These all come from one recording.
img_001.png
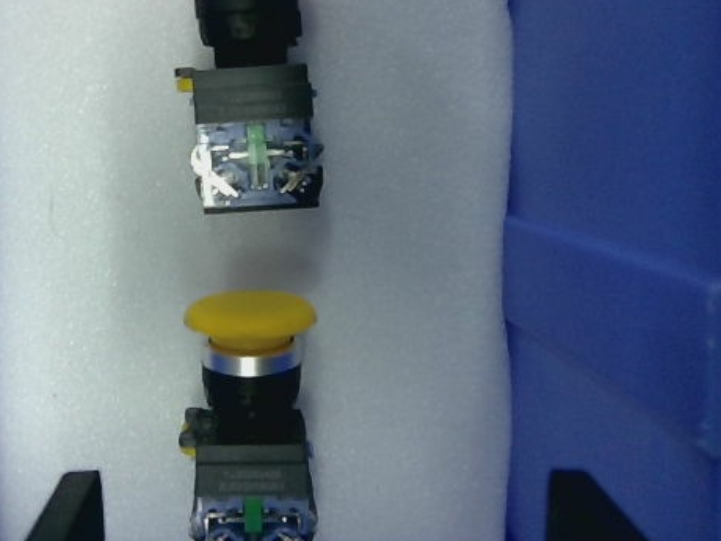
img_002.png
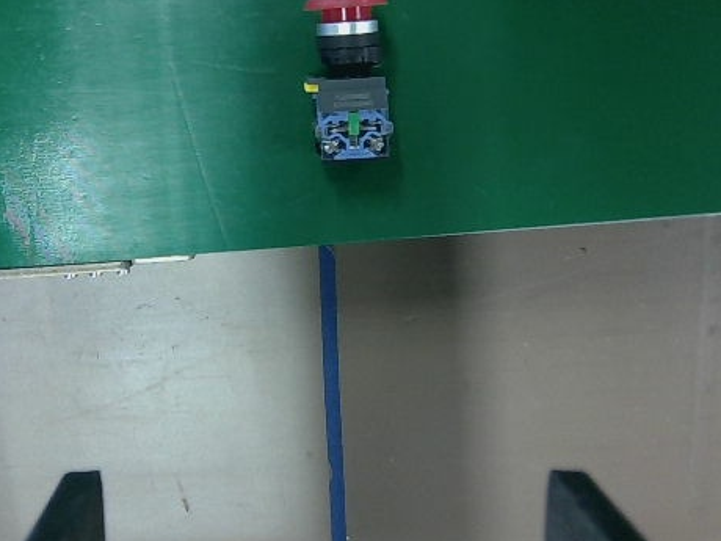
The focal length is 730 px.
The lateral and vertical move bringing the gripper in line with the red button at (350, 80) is 2.3cm right and 10.5cm up.
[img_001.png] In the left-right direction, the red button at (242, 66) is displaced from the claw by 2.2cm left.
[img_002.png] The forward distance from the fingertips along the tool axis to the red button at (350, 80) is 20.8cm.
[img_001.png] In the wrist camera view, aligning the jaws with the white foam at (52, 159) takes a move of 8.3cm left and 7.0cm up.
